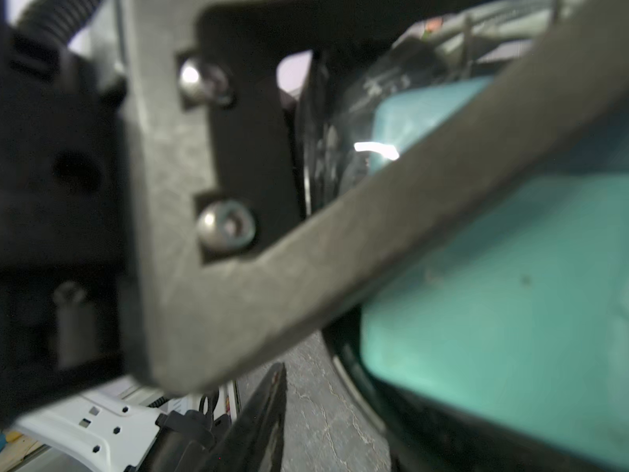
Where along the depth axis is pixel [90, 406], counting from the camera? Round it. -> Approximately 31 cm.
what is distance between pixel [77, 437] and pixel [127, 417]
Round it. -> I get 4 cm.
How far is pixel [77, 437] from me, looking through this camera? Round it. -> Approximately 29 cm.
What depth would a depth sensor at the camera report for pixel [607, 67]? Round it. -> 2 cm, roughly.
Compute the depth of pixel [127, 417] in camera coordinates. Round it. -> It's 31 cm away.
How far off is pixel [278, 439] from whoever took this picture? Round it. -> That's 9 cm.
